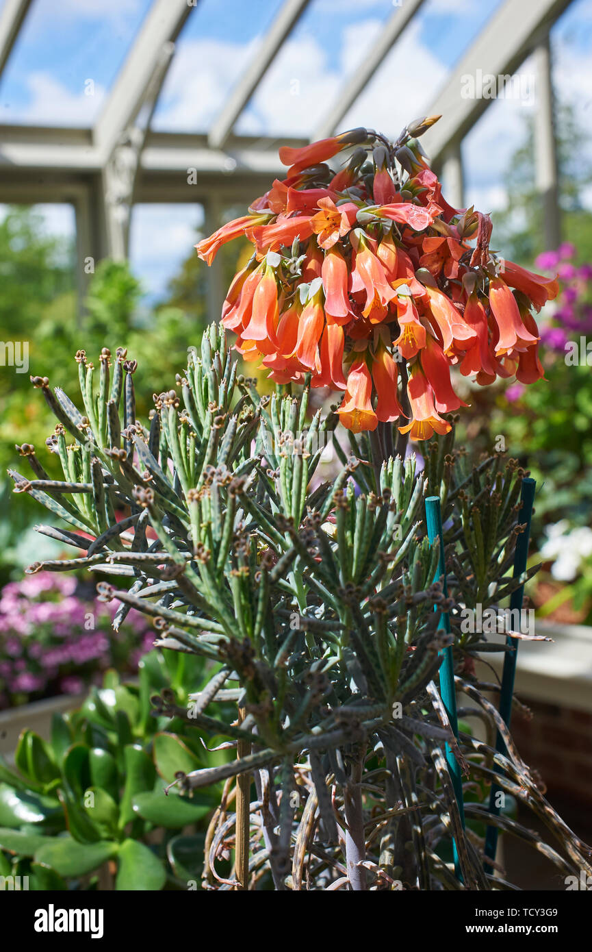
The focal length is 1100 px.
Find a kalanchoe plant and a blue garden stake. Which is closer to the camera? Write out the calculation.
Kalanchoe plant: pixel (379, 285), depth ≈ 73.5 cm
Blue garden stake: pixel (511, 654), depth ≈ 89.0 cm
Compare the depths: 73.5 < 89.0
Closer: kalanchoe plant
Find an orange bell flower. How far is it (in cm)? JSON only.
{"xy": [369, 279], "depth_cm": 73.6}
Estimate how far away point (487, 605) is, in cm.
84.8
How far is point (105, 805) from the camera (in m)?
1.109
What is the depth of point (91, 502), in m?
0.813
